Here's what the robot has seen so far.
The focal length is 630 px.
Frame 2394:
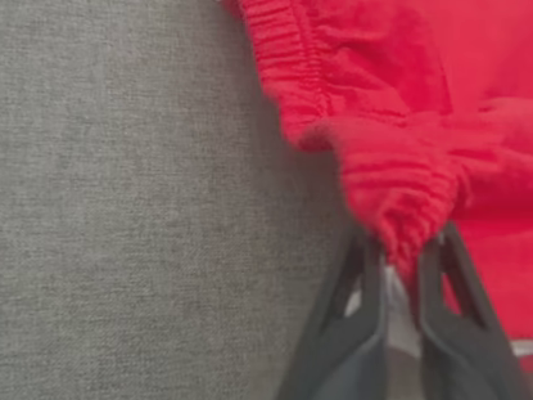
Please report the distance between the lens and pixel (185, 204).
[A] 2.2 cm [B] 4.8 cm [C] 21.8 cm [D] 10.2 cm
C
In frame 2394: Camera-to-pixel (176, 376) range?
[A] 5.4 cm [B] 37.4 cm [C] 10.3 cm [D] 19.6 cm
D
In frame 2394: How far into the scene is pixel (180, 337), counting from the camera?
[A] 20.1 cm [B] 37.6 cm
A
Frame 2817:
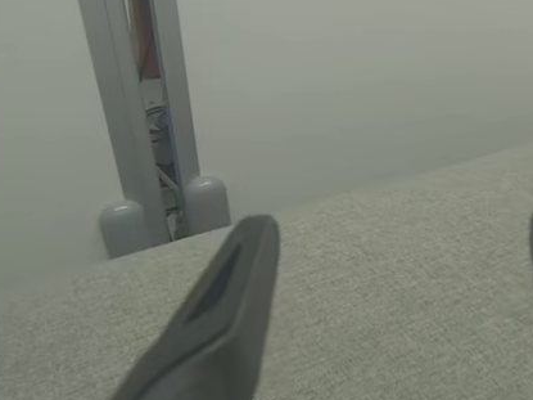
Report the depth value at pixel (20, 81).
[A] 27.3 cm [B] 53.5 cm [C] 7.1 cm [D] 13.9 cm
B
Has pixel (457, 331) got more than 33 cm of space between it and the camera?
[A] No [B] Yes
A
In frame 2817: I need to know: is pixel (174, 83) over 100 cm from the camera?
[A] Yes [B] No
B
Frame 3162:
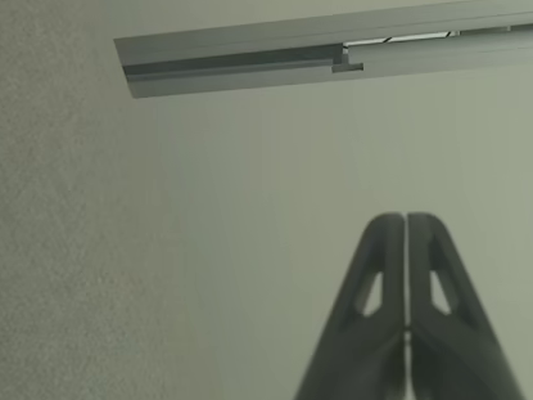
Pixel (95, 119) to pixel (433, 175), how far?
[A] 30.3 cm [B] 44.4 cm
A
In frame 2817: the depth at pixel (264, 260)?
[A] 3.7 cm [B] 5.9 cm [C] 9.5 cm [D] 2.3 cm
C
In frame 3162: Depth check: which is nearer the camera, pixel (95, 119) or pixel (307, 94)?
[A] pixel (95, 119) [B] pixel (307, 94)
A
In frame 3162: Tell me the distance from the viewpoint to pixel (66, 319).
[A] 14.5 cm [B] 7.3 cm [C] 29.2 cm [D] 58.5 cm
C
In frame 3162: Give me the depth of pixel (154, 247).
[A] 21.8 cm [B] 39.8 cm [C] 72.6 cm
B
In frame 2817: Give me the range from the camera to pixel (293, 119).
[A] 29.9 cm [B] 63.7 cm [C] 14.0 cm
B
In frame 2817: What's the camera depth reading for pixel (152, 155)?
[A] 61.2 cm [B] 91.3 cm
A
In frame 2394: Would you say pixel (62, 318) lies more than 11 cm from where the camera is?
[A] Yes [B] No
A
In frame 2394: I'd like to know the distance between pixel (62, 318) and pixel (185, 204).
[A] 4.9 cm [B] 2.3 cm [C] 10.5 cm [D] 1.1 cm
A
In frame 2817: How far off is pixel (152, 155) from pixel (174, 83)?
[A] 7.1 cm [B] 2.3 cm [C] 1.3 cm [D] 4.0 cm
A
